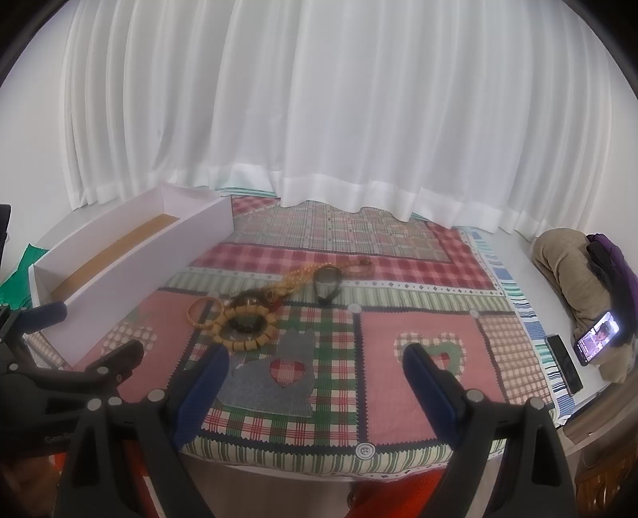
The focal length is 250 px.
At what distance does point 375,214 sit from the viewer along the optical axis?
0.687m

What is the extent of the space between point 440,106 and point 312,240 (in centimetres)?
51.7

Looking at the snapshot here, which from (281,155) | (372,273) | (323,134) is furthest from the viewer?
(281,155)

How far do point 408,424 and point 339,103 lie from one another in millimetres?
718

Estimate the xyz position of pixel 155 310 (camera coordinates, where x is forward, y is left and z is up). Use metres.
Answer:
(0.355, 0.275, -0.061)

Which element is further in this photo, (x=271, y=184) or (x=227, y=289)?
(x=271, y=184)

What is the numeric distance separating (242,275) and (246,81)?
59.6 centimetres

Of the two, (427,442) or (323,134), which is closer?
(427,442)

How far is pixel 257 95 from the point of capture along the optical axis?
578 mm

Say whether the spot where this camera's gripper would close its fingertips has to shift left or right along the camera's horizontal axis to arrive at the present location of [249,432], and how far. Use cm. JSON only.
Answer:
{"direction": "left", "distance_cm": 7.5}

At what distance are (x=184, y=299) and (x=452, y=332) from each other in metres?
0.465

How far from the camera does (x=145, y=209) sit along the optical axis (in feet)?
1.866

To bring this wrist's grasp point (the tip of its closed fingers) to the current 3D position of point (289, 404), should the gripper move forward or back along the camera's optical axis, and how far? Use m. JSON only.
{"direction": "forward", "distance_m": 0.136}

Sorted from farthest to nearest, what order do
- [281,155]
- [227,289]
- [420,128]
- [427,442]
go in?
[281,155] → [420,128] → [227,289] → [427,442]

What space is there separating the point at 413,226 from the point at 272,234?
0.394 metres

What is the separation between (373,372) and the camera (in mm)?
306

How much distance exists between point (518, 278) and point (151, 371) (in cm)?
83.9

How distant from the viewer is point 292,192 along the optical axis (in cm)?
66.2

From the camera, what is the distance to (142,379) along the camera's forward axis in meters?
0.254

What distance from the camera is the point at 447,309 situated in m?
0.408

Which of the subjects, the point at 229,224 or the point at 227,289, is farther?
the point at 229,224

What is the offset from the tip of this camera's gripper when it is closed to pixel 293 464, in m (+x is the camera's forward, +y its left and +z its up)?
(0.080, 0.025, -0.170)

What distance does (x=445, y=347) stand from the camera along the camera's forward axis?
1.106ft

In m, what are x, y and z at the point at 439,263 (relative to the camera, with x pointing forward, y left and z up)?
(0.521, -0.291, 0.026)

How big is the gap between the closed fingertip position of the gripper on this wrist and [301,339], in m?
0.224

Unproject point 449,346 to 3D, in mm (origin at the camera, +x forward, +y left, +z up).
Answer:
(338, -216, -114)

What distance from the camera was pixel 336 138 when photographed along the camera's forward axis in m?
0.603
